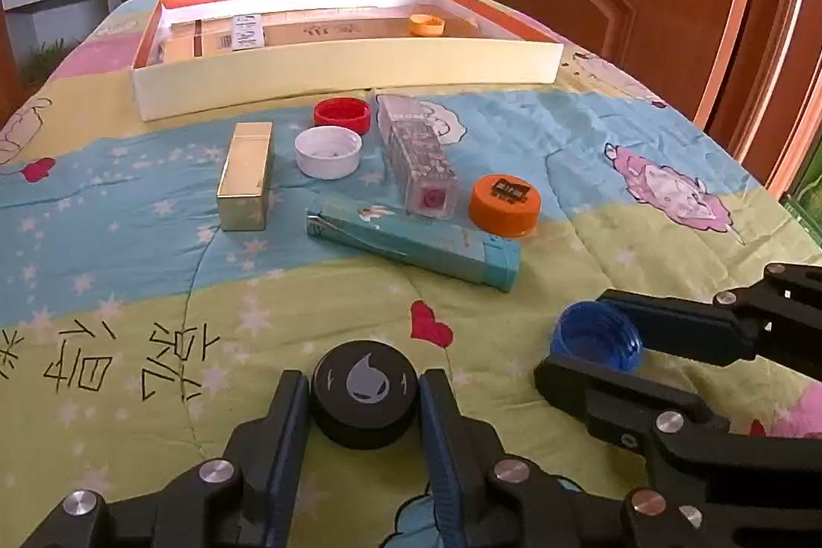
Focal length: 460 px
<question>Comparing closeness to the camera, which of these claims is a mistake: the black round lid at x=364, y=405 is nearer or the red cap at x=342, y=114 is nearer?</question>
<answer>The red cap is nearer.</answer>
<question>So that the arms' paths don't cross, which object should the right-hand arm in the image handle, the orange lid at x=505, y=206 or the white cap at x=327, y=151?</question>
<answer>The orange lid.</answer>
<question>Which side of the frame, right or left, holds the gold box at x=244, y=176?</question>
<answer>Left.</answer>
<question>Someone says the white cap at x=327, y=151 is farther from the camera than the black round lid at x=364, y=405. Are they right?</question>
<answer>Yes.</answer>
